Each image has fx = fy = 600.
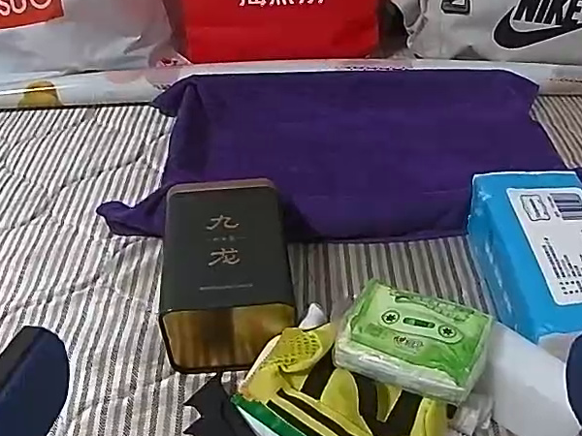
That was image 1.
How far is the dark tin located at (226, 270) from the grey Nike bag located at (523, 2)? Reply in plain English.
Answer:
48.4 cm or so.
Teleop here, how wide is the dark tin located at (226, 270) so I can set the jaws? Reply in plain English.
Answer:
About 7.9 cm, judging by the image.
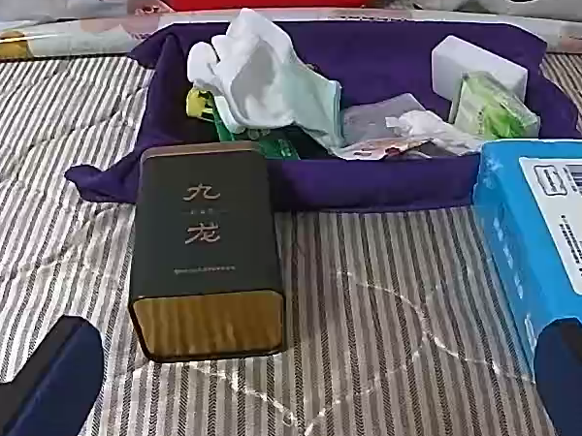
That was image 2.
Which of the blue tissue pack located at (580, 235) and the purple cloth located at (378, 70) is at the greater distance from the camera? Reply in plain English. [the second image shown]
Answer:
The purple cloth, I'd say.
